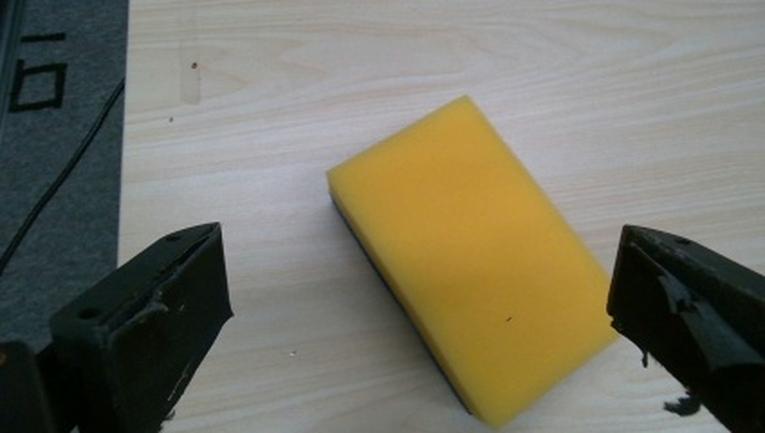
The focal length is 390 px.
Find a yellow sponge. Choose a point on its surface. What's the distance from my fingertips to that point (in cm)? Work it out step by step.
Where the fingertips would meet: pixel (416, 242), depth ~ 11.4 cm
Yellow sponge: pixel (495, 276), depth ~ 14.9 cm
Forward = object depth - fingertip depth = 14.9 - 11.4 = 3.5 cm
Right of the fingertips ~ 3.3 cm
Down from the fingertips ~ 1.5 cm
Straight-line distance = sqrt(forward**2 + right**2 + down**2) = sqrt(3.5**2 + 3.3**2 + 1.5**2) = 5.0 cm
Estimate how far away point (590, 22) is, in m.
0.23
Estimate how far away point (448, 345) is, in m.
0.14
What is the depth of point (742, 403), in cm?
5.9
